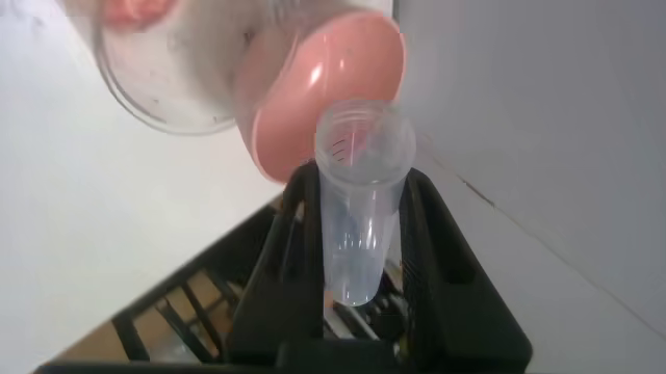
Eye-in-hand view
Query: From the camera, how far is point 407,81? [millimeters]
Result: Depth: 394 millimeters.
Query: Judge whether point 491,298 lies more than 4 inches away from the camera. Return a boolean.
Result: False
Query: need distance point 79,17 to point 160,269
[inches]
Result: It comes to 10.5 inches.
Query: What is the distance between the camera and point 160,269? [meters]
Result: The depth is 0.368 meters.
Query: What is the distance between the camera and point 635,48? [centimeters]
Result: Maybe 20.2 centimeters.
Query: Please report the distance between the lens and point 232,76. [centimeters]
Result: Around 26.5 centimeters.
